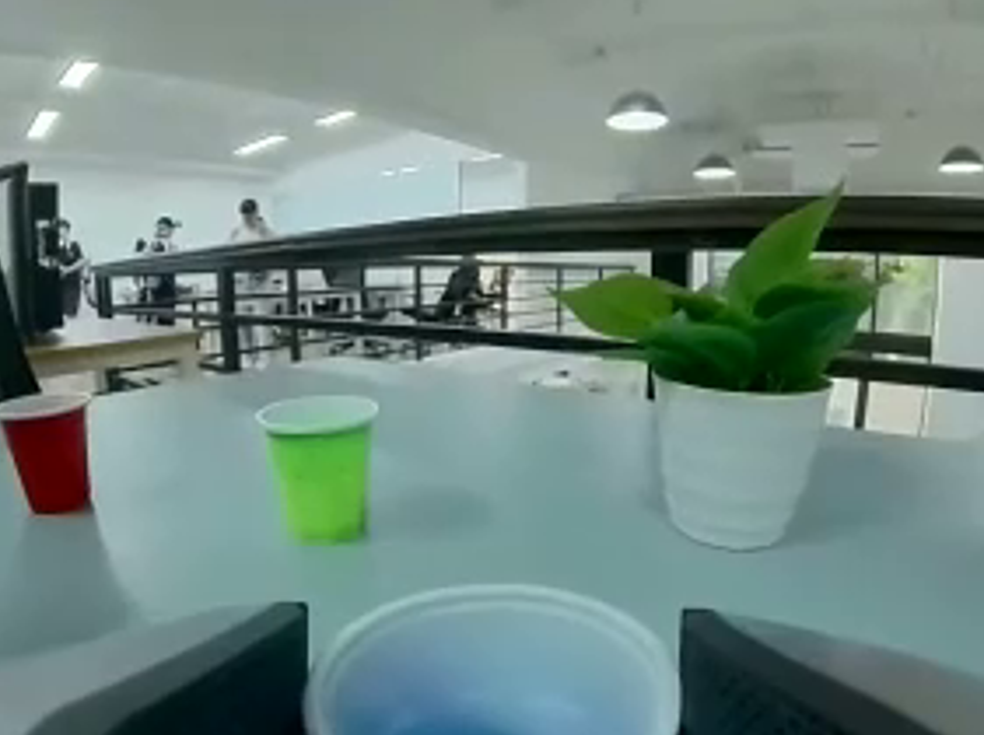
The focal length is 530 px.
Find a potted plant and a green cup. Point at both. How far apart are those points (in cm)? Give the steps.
Potted plant: at (737, 400), depth ≈ 27.4 cm
Green cup: at (320, 467), depth ≈ 29.4 cm
Difference in the image plane ≈ 23.6 cm
Depth difference = 29.4 - 27.4 = 2.0 cm
Distance = √(difference in the image plane² + depth difference²) = √(23.6² + 2.0²) = 23.7 cm
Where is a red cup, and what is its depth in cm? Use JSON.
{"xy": [47, 453], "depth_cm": 30.7}
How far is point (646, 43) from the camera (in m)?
4.852
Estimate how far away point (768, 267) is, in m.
0.294
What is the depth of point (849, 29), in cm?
387.0
